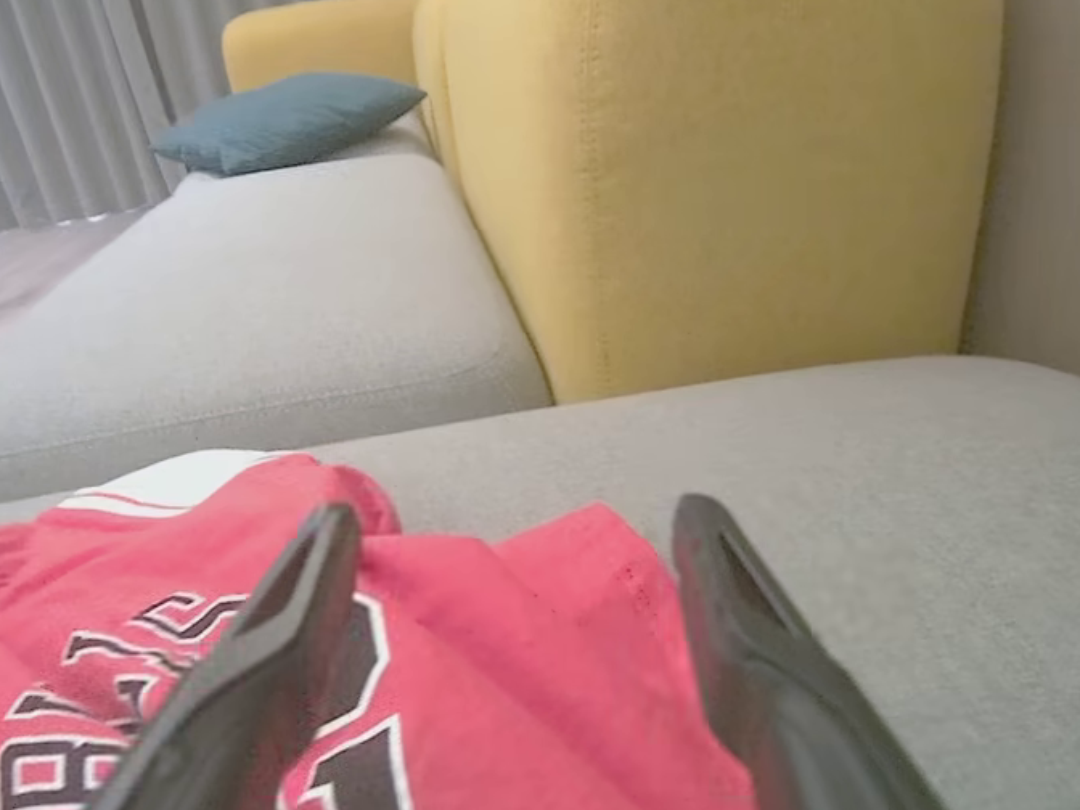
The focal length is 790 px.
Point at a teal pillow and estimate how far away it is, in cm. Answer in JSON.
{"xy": [278, 126], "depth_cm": 157.7}
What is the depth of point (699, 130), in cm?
49.9
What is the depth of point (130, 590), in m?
0.306
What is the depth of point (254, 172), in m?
1.522
